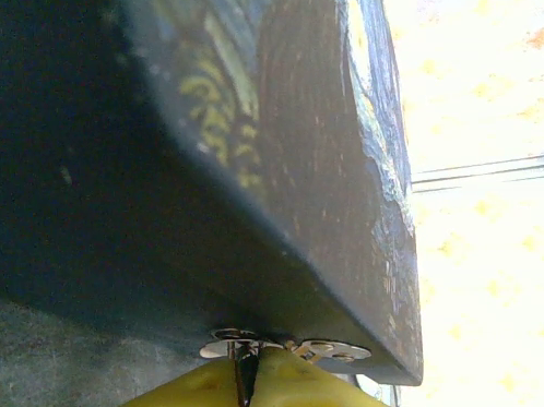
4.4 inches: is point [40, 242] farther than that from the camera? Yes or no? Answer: no
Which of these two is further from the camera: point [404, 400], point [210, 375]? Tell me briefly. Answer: That would be point [404, 400].
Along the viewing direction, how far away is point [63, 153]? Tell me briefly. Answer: Depth: 1.6 inches.
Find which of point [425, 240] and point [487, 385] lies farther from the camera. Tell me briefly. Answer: Looks like point [425, 240].
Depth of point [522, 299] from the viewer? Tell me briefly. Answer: Depth: 26.9 inches.
